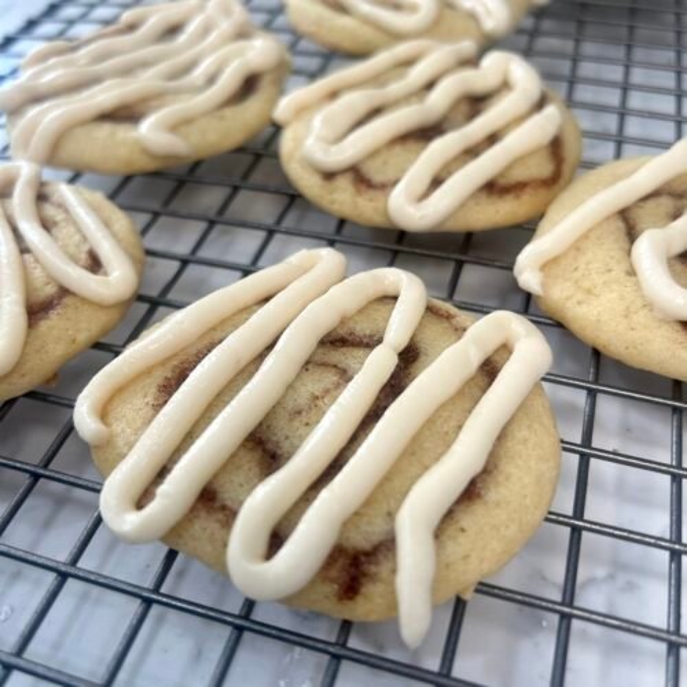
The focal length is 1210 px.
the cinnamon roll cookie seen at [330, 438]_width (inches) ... 2.9
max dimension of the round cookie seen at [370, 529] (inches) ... 2.7
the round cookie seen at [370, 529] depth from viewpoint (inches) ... 6.9
